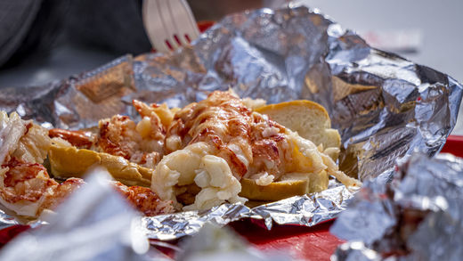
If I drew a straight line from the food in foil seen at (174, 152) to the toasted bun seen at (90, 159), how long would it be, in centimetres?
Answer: 5.4 cm or so.
